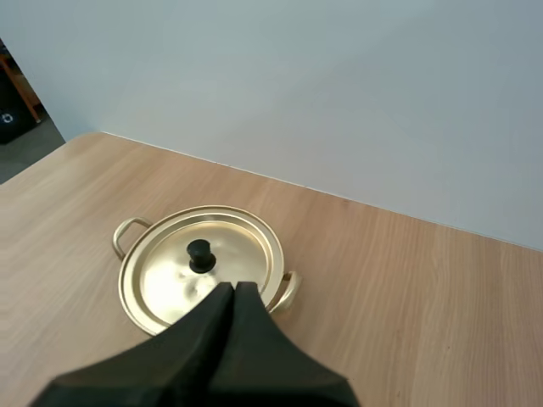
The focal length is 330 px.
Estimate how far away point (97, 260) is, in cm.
44.4
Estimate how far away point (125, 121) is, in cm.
62.4
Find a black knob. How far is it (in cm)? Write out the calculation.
Position in the image: (198, 249)
Endpoints: (194, 241), (206, 272)
Size in the image = √((206 - 194)² + (272 - 241)²) = 33 px
Physical size ≈ 3.5 cm
Depth = focal length × physical size / size in the image = 330 × 3.5 / 33 = 35.0 cm
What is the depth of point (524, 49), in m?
0.302
